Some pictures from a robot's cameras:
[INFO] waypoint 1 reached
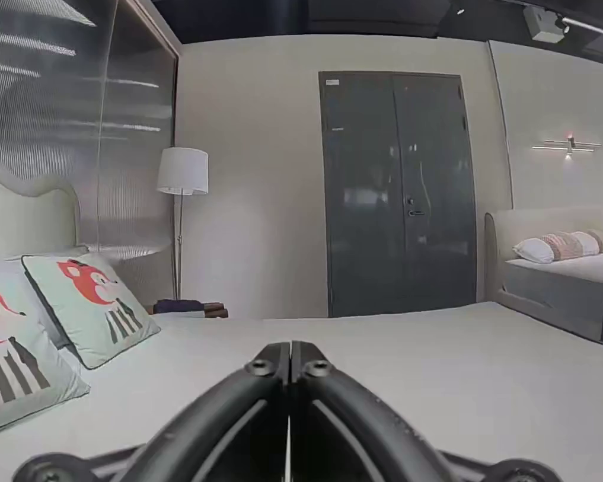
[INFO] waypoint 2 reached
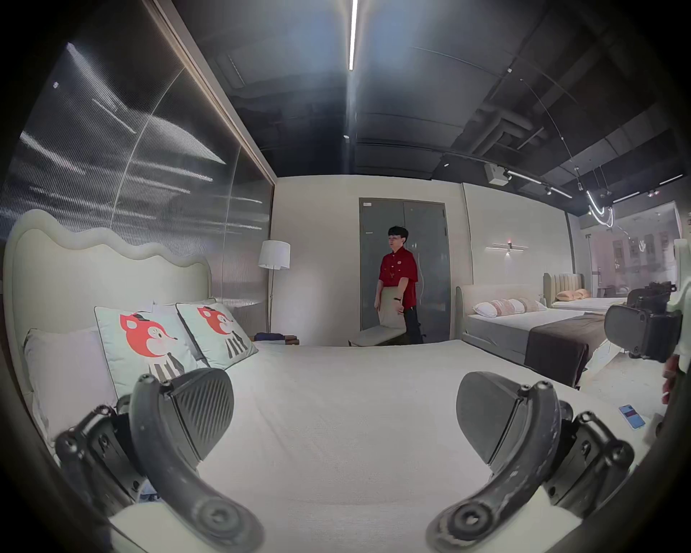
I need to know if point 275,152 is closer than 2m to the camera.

no

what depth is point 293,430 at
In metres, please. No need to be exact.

approx. 0.5m

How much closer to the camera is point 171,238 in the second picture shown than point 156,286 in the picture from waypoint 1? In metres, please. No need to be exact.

1.5m

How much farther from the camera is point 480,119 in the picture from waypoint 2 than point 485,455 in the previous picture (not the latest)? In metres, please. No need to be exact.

1.7m

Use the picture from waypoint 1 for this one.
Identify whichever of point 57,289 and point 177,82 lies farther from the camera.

point 177,82

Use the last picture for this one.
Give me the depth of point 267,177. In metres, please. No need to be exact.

approx. 2.8m

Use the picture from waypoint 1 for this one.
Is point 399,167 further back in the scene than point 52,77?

yes

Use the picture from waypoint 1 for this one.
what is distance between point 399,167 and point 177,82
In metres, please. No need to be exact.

approx. 2.3m

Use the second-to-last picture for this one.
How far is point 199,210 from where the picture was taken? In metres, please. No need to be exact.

approx. 2.9m

